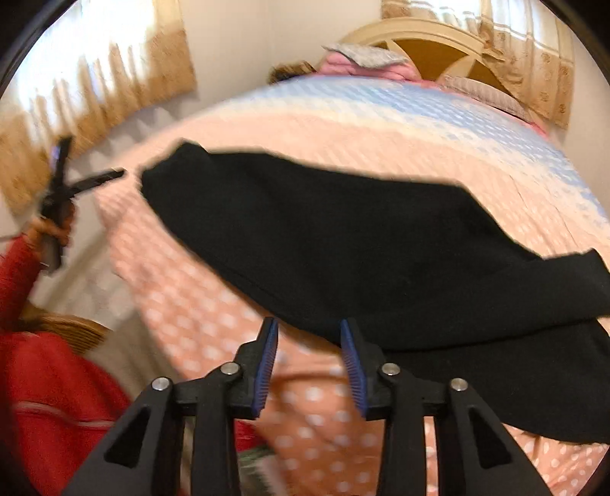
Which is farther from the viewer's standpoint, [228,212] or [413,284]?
[228,212]

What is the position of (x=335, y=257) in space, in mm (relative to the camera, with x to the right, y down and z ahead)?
(20, -4, 171)

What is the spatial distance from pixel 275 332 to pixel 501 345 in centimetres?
14.8

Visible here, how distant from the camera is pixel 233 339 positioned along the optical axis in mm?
157

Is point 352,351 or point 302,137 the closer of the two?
point 352,351

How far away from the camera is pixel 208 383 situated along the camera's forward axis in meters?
0.065

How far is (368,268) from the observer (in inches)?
6.39

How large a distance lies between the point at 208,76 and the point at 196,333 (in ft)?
6.293

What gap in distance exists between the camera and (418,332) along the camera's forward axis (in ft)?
0.421

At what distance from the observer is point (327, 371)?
0.131 metres

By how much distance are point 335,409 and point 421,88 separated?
4.316ft

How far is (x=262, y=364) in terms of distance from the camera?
0.080 metres

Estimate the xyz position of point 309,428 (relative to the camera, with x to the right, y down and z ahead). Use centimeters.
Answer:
(0.0, 9.8, 11.5)

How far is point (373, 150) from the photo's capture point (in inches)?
11.71

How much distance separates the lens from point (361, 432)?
107 mm

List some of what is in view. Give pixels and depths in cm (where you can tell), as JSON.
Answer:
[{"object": "pants", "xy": [343, 247], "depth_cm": 17.4}, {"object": "red sleeve", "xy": [23, 274]}]

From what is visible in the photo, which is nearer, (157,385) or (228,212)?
(157,385)

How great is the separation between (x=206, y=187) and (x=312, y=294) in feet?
0.672
